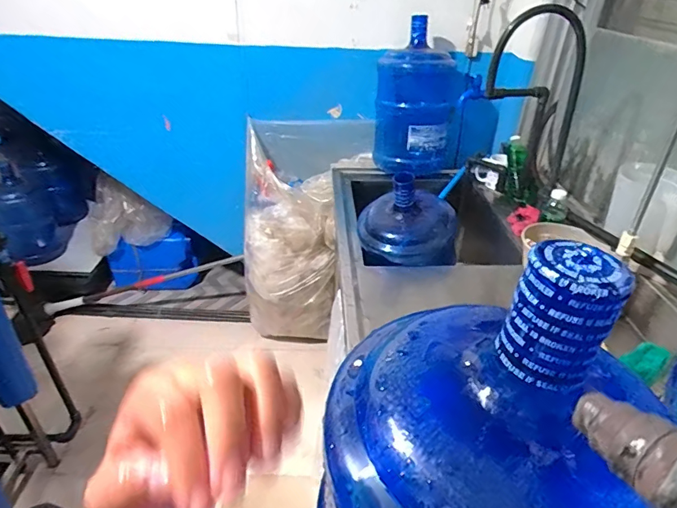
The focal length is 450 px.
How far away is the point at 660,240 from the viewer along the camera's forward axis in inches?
37.99

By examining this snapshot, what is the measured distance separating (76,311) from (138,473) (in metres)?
2.525

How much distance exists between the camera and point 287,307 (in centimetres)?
198.6

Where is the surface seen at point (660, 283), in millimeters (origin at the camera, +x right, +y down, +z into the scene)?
(642, 59, 901)

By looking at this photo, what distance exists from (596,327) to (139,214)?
238.8cm

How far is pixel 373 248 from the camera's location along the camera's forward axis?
1.184 m

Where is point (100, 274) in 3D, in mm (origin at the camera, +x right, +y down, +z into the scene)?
(-1317, 111, 2500)

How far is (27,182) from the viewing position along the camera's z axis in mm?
2425

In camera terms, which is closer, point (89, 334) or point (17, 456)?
point (17, 456)

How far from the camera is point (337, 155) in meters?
1.879

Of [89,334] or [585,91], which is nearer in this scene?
[585,91]

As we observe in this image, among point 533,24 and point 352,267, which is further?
point 533,24

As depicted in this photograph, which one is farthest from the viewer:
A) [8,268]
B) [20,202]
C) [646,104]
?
[20,202]

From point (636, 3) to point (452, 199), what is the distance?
2.835 ft

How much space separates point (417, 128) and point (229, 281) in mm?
1473

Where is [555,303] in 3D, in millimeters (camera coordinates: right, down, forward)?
(115, 26, 239)

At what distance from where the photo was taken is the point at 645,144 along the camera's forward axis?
1.106 metres

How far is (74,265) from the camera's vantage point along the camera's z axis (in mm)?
2445

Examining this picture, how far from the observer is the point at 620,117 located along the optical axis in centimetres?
120.5

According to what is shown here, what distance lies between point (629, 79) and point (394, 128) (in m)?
0.708

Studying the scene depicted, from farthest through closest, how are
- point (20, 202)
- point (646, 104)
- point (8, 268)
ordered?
point (20, 202) > point (8, 268) > point (646, 104)

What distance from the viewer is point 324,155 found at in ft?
6.145

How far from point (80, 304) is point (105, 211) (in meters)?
0.509
